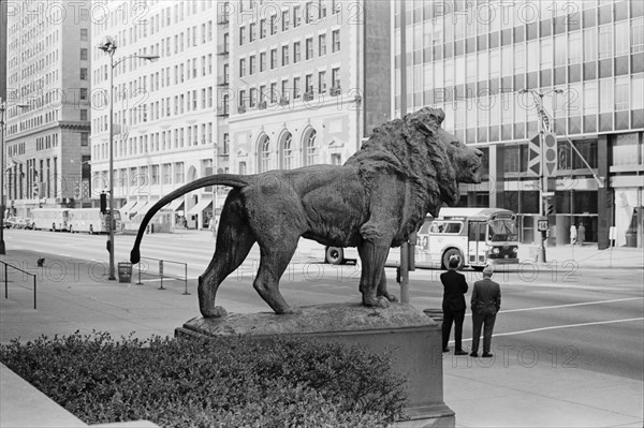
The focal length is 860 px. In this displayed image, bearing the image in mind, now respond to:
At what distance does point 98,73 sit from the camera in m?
69.4

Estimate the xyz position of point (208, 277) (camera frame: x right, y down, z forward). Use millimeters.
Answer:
(-1162, 650, 8844)

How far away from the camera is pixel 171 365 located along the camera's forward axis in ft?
23.1

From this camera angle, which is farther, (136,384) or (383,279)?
(383,279)

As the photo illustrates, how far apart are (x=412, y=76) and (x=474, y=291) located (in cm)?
5038

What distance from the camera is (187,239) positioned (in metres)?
71.8

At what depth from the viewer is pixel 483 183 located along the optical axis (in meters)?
62.2

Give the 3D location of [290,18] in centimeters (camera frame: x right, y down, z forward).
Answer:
(-286, -1765, 7788)

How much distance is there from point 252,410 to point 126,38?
238ft

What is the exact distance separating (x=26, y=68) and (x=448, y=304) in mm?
39245

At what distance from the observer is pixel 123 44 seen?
7381cm

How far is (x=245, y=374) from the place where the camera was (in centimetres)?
684

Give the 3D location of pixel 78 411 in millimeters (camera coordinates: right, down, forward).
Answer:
(-1775, 1442, 6293)

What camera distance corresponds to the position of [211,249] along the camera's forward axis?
181 feet

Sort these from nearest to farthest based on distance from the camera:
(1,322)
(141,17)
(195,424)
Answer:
1. (195,424)
2. (1,322)
3. (141,17)

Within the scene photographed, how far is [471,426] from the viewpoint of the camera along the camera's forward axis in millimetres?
10312

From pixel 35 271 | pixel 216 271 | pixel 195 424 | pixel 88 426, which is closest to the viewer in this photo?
pixel 88 426

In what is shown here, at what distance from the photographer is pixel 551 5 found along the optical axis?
55.3 metres

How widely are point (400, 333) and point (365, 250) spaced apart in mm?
925

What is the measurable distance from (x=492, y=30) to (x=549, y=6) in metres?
4.73

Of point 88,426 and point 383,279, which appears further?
point 383,279

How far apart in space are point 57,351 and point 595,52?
50242mm

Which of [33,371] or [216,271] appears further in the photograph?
[216,271]
